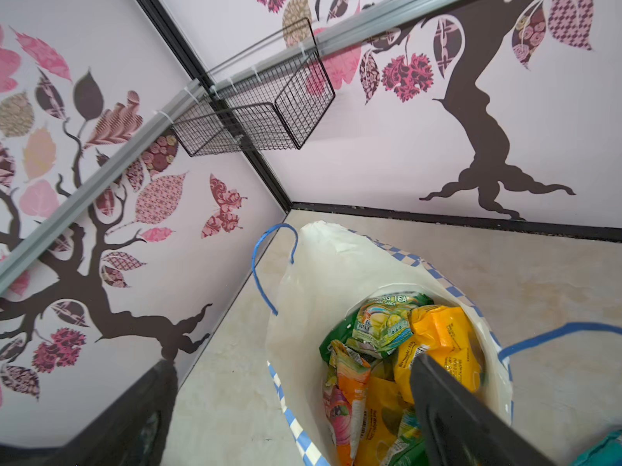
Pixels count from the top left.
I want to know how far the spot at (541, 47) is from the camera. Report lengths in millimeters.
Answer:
362 millimeters.
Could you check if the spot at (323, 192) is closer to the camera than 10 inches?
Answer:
No.
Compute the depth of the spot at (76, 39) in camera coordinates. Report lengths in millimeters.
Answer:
444 millimeters.
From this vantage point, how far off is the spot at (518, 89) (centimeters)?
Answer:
41 centimeters.
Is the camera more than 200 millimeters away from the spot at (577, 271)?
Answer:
Yes.
